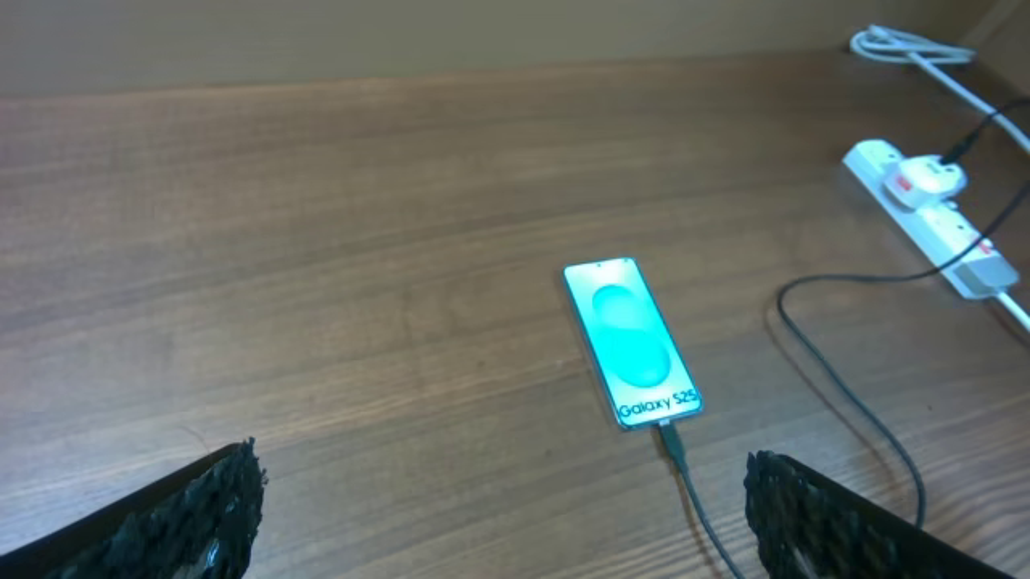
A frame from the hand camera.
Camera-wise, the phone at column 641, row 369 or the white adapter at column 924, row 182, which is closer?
the phone
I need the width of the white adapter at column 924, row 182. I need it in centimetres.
4.8cm
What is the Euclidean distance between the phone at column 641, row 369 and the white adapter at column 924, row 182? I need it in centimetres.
37.8cm
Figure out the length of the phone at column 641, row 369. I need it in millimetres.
143mm
